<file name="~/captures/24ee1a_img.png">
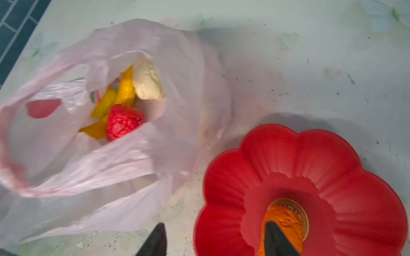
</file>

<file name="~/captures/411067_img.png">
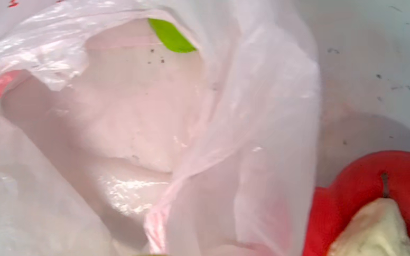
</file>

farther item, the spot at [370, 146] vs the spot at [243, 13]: The spot at [370, 146].
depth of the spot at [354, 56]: 35.7 centimeters.
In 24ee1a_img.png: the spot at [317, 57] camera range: 37.1 centimeters.
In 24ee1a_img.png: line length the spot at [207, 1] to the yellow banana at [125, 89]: 28.9 centimeters.
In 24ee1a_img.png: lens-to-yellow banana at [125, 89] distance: 39.8 centimeters.
